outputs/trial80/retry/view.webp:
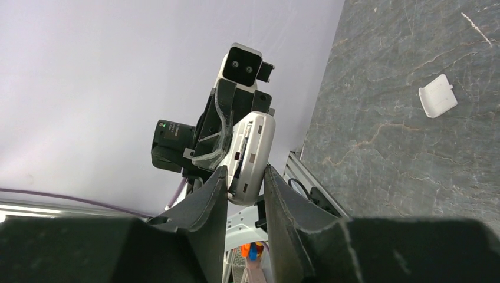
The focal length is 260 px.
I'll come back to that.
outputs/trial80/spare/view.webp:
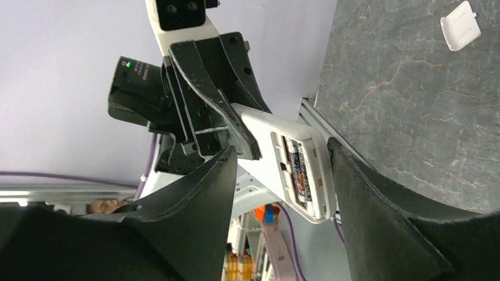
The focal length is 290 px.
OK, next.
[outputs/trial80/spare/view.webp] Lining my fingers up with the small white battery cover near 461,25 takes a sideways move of 0.201 meters right.
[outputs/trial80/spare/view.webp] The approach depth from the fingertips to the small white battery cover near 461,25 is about 0.213 meters.
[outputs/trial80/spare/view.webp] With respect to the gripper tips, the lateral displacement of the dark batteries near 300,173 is 0.009 meters right.
